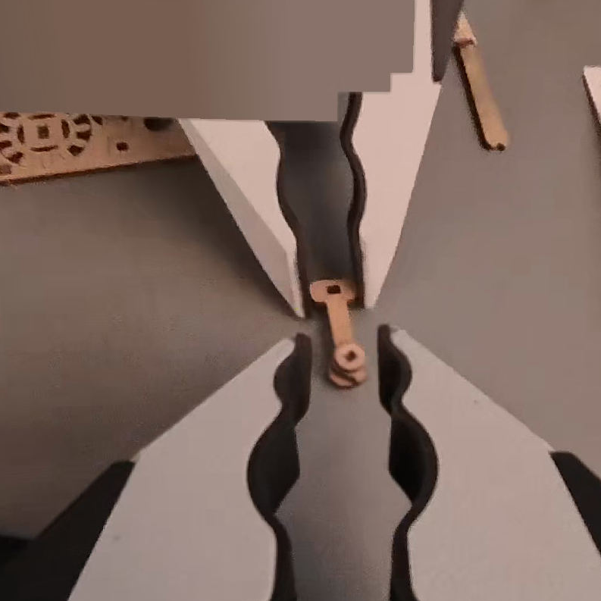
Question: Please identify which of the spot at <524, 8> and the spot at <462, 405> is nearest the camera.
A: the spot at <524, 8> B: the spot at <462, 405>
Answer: B

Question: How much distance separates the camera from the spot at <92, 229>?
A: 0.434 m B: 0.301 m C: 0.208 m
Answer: C

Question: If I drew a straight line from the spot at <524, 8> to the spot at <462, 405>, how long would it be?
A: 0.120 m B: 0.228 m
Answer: B

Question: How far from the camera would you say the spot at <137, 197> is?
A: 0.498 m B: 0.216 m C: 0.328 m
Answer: B

